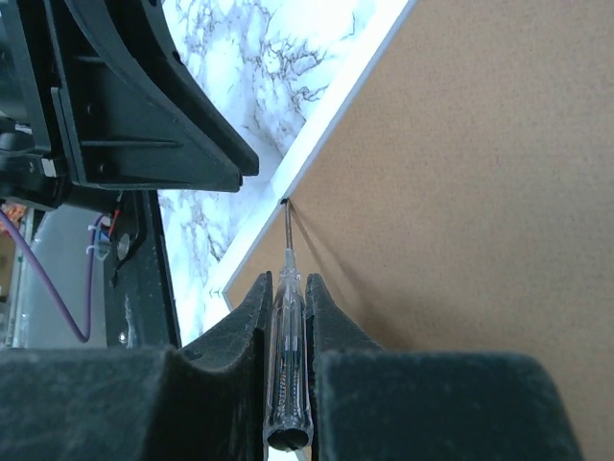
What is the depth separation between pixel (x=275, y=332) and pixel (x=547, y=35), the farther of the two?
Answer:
Roughly 0.021 m.
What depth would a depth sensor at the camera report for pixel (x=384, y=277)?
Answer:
It's about 0.159 m away.
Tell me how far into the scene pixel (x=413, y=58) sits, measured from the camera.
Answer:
About 0.171 m from the camera.
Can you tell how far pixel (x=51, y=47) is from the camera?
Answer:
Maybe 0.175 m.
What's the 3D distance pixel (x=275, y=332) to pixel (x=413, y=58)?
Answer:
It's about 0.137 m.
